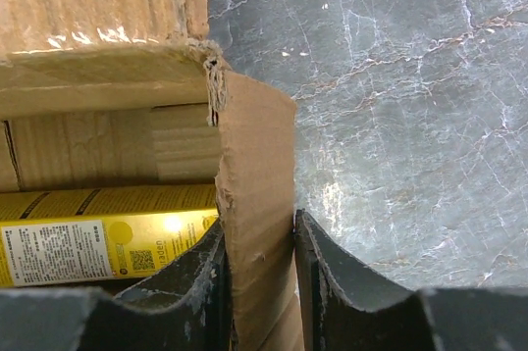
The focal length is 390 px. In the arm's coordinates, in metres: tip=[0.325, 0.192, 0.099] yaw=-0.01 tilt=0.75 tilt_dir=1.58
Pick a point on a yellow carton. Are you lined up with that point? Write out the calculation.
Yellow carton: pixel (51, 237)
Spot straight below the gripper: (265, 222)
Offset right in the image ≈ -0.112 m
Offset up in the image ≈ -0.019 m
Image right, in the arm's axes = (cos(yaw), sin(yaw)) = (cos(-0.01), sin(-0.01)) = (1.000, -0.010)
Image up, in the arm's axes = (-sin(yaw), cos(yaw)) = (0.010, 1.000)
Move = offset right × image right + offset up × image up = -0.112 × (1.000, -0.010) + (-0.019) × (0.010, 1.000) = (-0.112, -0.018) m
Goal = tip + move = (0.325, 0.192) + (-0.112, -0.018) = (0.213, 0.174) m
Length of the move = √((-0.112)² + (-0.018)²) = 0.113 m
Lined up (within 0.02 m)? 0.113 ≥ 0.02, so no
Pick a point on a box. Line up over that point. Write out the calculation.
Box: pixel (44, 135)
Spot straight below the gripper: (265, 222)
Offset right in the image ≈ -0.132 m
Offset up in the image ≈ 0.033 m
Image right, in the arm's axes = (cos(yaw), sin(yaw)) = (cos(-0.01), sin(-0.01)) = (1.000, -0.010)
Image up, in the arm's axes = (-sin(yaw), cos(yaw)) = (0.010, 1.000)
Move = offset right × image right + offset up × image up = -0.132 × (1.000, -0.010) + 0.033 × (0.010, 1.000) = (-0.132, 0.034) m
Goal = tip + move = (0.325, 0.192) + (-0.132, 0.034) = (0.193, 0.226) m
Length of the move = √((-0.132)² + 0.034²) = 0.136 m
Lined up already (within 0.02 m)? 0.136 ≥ 0.02, so no
